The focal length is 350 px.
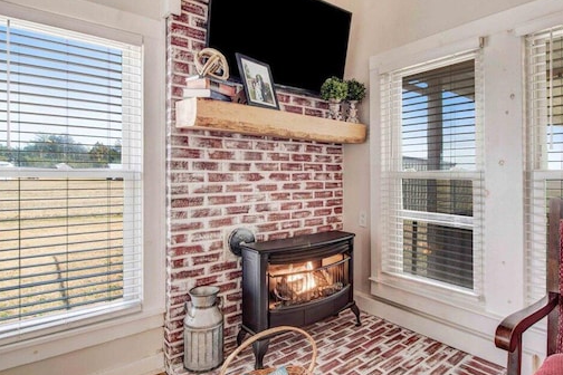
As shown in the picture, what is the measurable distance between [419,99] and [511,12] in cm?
73

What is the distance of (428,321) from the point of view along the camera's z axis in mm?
2360

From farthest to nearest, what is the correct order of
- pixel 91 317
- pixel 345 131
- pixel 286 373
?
pixel 345 131 → pixel 91 317 → pixel 286 373

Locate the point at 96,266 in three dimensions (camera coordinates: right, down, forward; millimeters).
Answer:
(-1039, 443, 2059)

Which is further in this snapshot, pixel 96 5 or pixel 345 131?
pixel 345 131

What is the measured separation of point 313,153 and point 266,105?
676mm

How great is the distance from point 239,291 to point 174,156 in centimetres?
99

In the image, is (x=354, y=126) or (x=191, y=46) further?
(x=354, y=126)

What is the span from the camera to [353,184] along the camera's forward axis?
115 inches

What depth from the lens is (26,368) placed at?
6.12 feet

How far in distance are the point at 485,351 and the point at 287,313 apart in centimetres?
121

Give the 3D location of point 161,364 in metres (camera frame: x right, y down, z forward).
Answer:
(-0.73, 1.09, 2.23)

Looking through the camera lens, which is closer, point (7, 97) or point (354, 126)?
point (7, 97)

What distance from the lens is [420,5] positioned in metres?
2.36

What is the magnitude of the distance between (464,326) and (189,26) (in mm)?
2554

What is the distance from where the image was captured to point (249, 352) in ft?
7.31

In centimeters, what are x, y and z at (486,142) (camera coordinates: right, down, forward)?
(124, -27, 204)

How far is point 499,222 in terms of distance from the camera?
199 cm

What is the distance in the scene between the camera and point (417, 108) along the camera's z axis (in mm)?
2457

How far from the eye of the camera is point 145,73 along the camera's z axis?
2.13m

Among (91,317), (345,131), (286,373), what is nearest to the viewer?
(286,373)

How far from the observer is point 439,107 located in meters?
2.32

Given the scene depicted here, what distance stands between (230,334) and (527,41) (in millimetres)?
2527
